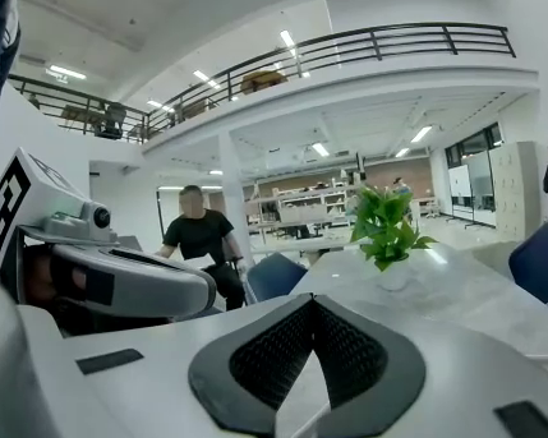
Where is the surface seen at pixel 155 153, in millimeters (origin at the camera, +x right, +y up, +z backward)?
(-2609, 1328, -3834)

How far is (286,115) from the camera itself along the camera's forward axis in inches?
103.40

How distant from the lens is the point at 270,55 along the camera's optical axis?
269.9 cm

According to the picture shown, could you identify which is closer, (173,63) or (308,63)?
(308,63)

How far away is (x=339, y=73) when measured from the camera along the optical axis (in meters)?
2.084

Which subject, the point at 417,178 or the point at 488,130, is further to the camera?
the point at 417,178

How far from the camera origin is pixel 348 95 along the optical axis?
2163mm

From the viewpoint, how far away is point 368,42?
2.046 meters

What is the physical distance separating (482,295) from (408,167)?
21.474 ft

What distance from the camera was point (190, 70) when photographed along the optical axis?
5015 mm

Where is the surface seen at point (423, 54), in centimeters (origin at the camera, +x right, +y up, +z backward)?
(214.9, 249.2, -172.1)

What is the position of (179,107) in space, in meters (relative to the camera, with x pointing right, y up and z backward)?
(-2.126, 2.307, -3.676)

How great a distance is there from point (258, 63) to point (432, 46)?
9.979 feet

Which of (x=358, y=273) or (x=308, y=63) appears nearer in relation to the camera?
(x=358, y=273)

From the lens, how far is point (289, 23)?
342.6 cm

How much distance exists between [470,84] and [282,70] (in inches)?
118.27

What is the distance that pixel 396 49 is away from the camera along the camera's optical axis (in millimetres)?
1883

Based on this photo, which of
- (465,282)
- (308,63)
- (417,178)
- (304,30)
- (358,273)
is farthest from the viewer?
(417,178)

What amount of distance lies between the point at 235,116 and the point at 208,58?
3.711 meters

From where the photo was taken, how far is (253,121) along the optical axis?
279.9cm

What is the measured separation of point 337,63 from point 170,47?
4027mm

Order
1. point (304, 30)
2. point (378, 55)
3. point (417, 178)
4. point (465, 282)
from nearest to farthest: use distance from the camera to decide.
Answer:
point (465, 282) < point (378, 55) < point (304, 30) < point (417, 178)

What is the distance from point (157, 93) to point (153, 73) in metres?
2.089
